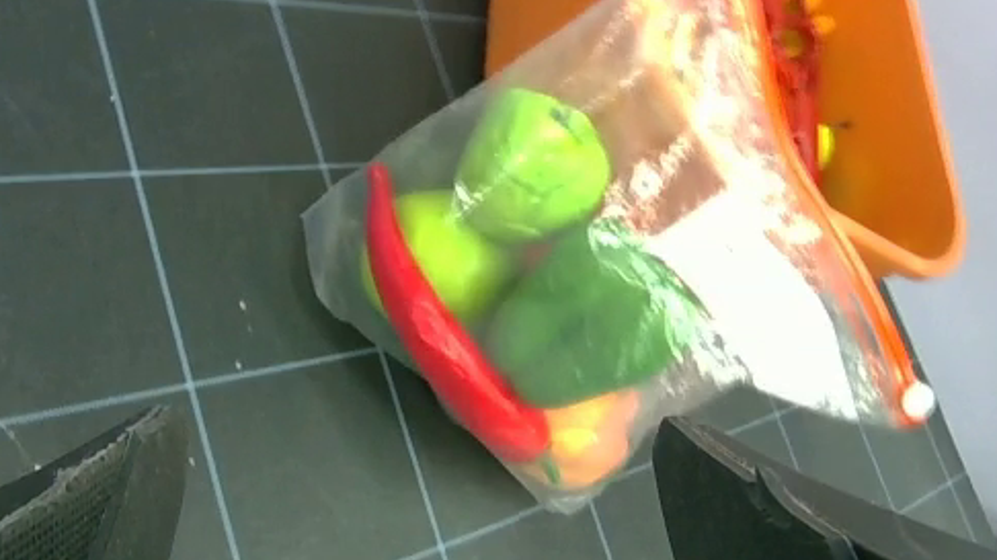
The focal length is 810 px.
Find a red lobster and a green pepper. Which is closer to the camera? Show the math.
Red lobster: pixel (794, 44), depth ≈ 57.3 cm
Green pepper: pixel (597, 316), depth ≈ 33.6 cm
Comparison: 33.6 < 57.3
Closer to the camera: green pepper
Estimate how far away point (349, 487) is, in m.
0.397
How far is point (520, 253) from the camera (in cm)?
36.2
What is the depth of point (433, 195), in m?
0.371
